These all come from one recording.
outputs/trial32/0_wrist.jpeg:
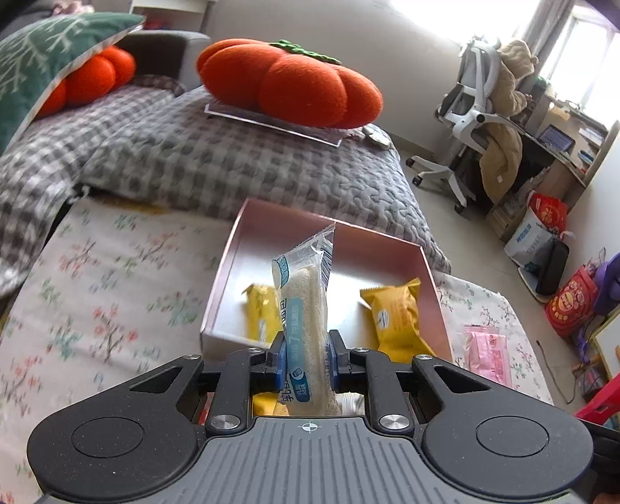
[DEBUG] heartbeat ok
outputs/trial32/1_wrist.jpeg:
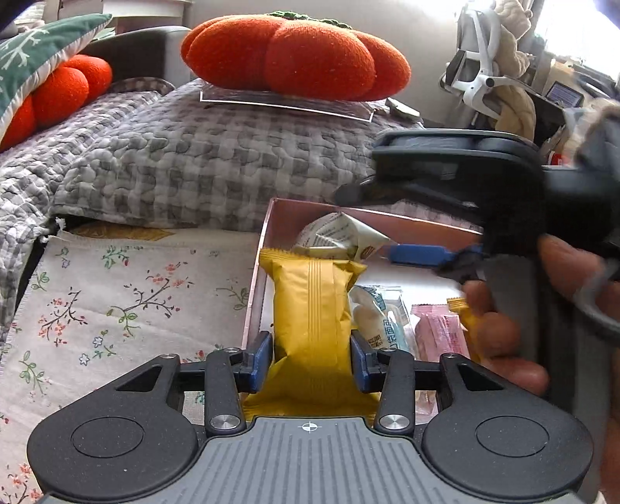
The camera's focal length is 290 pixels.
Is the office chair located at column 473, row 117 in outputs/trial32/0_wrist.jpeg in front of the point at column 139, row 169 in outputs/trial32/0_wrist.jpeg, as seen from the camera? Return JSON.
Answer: {"answer": false}
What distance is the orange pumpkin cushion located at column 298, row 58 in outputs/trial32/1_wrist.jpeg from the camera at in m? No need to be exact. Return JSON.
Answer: {"answer_m": 0.27}
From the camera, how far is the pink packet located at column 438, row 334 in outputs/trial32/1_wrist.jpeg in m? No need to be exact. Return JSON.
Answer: {"answer_m": 0.20}
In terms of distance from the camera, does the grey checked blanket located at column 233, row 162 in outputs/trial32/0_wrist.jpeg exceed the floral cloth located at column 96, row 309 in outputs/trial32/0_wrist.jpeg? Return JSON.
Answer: {"answer": true}
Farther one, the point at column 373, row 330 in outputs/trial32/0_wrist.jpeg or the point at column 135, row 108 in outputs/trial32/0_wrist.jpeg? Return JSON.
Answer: {"answer": "point at column 135, row 108 in outputs/trial32/0_wrist.jpeg"}
